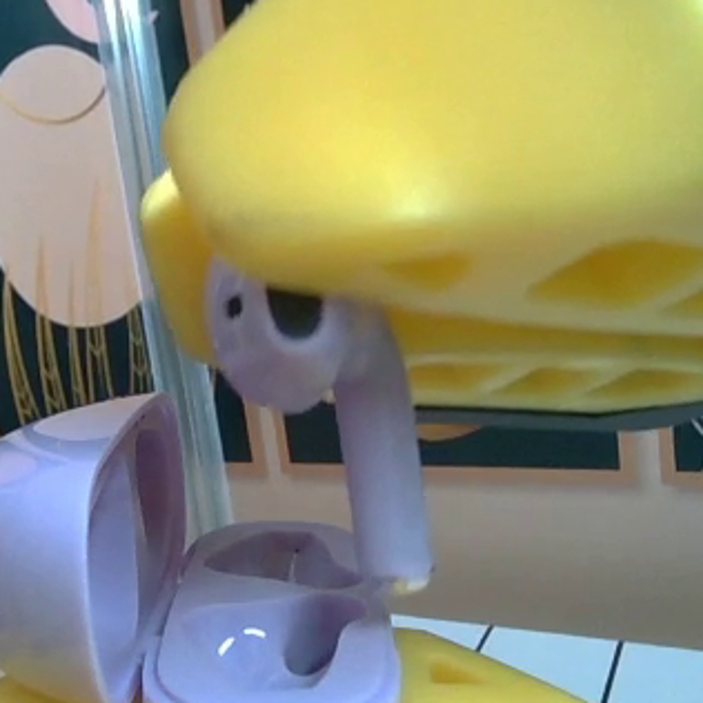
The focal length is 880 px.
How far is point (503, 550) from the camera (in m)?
0.776
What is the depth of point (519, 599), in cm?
77.7
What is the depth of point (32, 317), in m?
0.743
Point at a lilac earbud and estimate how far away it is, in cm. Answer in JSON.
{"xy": [290, 348], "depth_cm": 6.3}
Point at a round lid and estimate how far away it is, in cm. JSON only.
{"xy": [67, 530], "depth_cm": 7.3}
